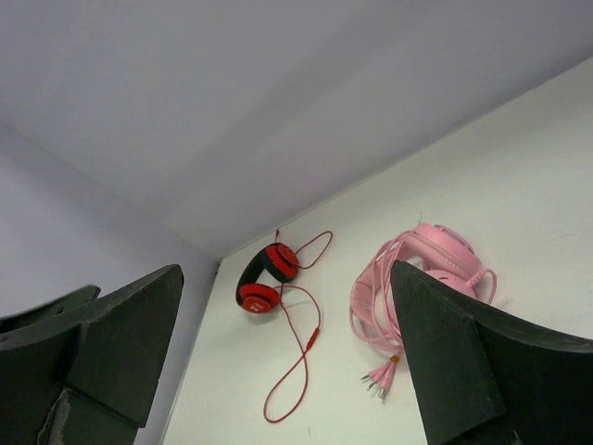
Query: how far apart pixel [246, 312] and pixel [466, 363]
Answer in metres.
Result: About 0.80 m, straight-line.
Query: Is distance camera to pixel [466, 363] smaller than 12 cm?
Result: yes
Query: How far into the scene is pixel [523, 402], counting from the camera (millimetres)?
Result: Roughly 63 mm from the viewpoint.
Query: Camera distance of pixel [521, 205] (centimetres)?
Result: 52 cm or so.
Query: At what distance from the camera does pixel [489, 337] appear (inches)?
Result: Around 3 in.
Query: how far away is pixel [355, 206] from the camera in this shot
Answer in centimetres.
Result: The depth is 81 cm.
